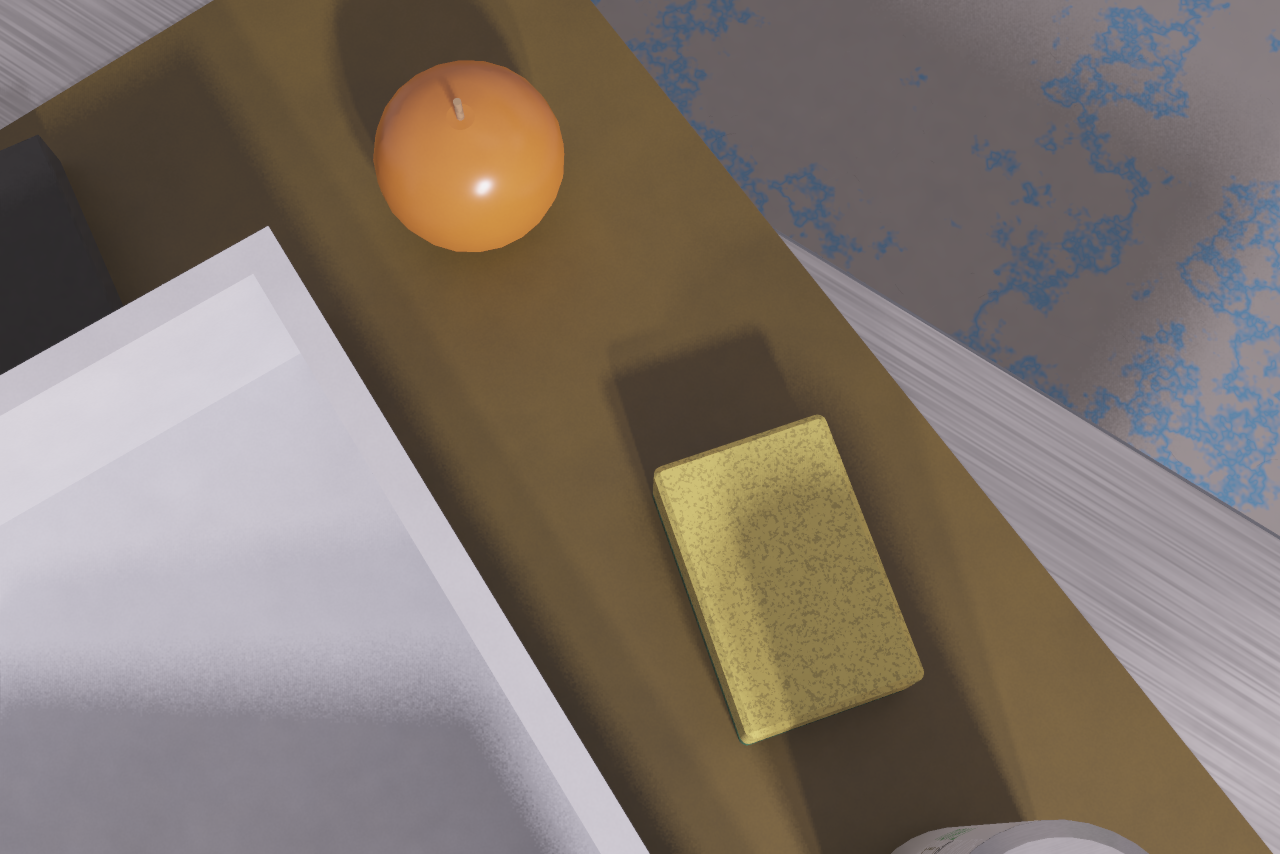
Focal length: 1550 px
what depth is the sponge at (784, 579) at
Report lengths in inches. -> ~18.4 inches
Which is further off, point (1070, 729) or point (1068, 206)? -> Point (1068, 206)
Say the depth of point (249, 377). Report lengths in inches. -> ~20.1 inches
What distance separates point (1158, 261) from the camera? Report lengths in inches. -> ~49.0 inches
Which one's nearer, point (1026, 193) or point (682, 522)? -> Point (682, 522)
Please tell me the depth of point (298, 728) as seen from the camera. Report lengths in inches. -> ~19.1 inches
